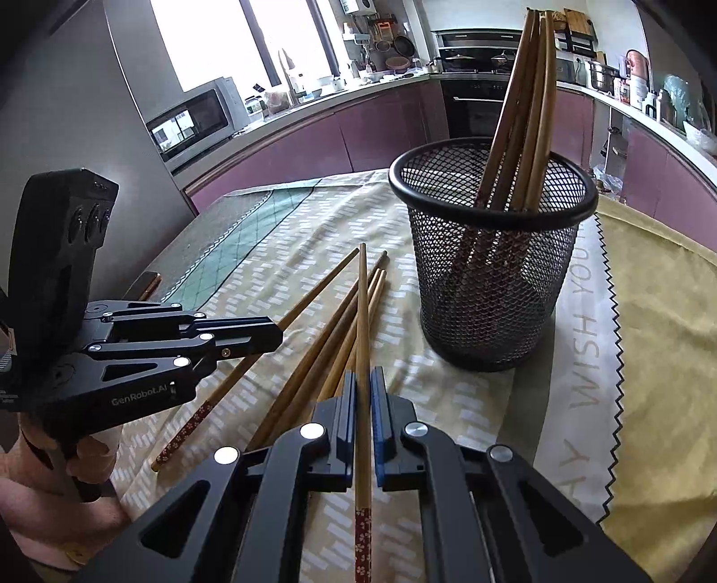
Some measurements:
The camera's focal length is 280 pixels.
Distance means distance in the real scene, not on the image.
| d(pixel (349, 499), pixel (218, 218)) | 17.7 inches. |
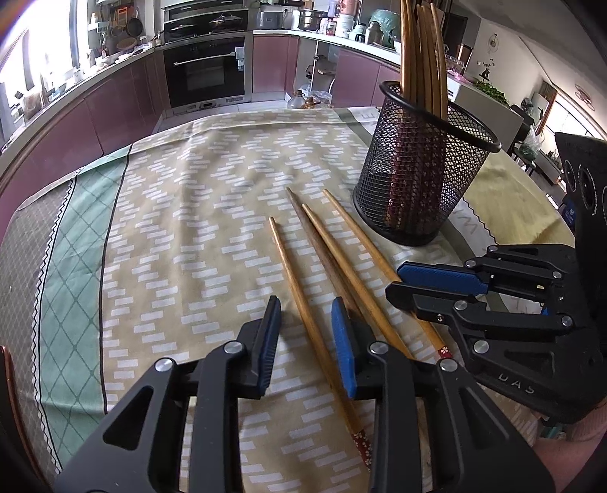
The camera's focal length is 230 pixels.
| d(pixel (492, 327), pixel (232, 191)) | 7.4 inches. |
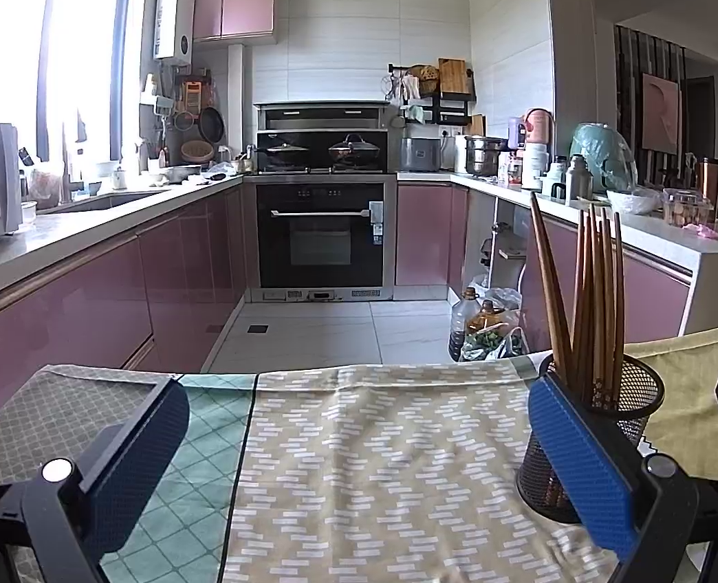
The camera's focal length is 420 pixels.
| d(pixel (234, 357), pixel (190, 189)) | 31.2 inches. |
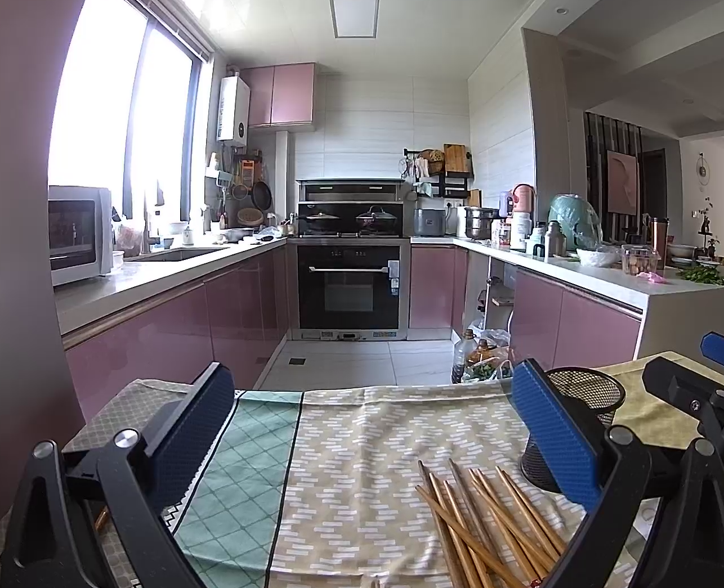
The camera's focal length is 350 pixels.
| d(pixel (391, 456), pixel (379, 48)) | 111.9 inches. |
